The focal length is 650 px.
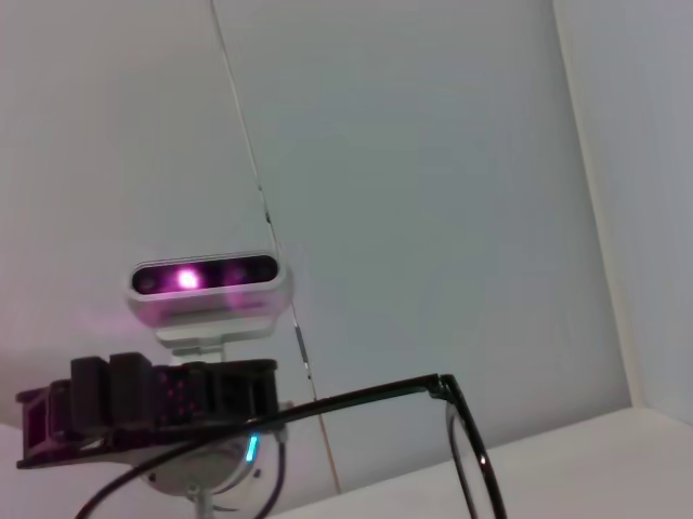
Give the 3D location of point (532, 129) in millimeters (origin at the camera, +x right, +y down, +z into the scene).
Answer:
(218, -162, 807)

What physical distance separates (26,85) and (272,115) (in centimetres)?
27.5

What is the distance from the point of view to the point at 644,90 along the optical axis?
0.657 meters

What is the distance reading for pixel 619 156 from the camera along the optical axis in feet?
2.372

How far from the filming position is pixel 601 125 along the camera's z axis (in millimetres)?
743

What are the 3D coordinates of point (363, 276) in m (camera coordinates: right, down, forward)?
(0.012, 0.019, 0.801)

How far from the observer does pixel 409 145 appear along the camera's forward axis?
0.794m

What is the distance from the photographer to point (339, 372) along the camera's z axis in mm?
810

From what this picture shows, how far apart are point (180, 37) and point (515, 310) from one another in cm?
51.6

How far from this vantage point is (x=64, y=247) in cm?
76.1

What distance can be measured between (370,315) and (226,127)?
0.930ft

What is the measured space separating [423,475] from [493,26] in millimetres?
539

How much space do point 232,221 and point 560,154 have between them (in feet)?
1.340

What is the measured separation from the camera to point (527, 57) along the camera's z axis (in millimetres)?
799

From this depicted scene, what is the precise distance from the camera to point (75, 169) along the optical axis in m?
0.756

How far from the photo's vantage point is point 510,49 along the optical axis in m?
0.796

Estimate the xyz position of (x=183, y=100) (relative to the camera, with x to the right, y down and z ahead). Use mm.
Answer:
(-197, -187, 763)

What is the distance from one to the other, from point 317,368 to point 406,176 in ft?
0.850
